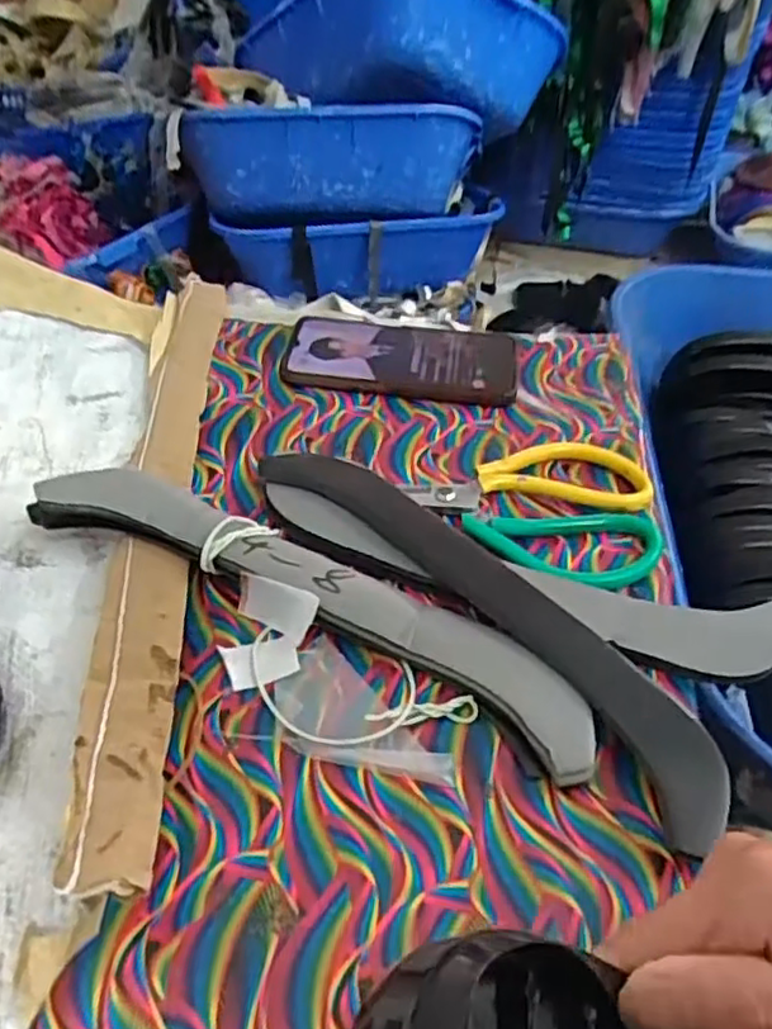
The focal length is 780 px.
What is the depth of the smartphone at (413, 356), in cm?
54.7
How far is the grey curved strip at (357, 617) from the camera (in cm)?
39.2
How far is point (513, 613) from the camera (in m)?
0.392
